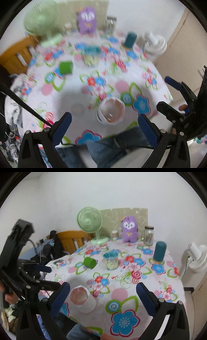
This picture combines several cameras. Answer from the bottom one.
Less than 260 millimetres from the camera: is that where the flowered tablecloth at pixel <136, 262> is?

Nope

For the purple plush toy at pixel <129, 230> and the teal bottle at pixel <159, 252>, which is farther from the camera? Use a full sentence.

Of the purple plush toy at pixel <129, 230> and the teal bottle at pixel <159, 252>, the more remote from the camera is the purple plush toy.

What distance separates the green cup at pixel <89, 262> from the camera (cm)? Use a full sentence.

The camera is separated from the green cup at pixel <89, 262> by 39 centimetres.

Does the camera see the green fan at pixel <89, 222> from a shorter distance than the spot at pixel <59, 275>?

Nope

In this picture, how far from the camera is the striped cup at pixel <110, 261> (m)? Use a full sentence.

From the viewpoint of this photo, the striped cup at pixel <110, 261> is 0.34 metres away.

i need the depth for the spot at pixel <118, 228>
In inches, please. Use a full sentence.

From the viewpoint of this photo, the spot at pixel <118, 228> is 28 inches away.

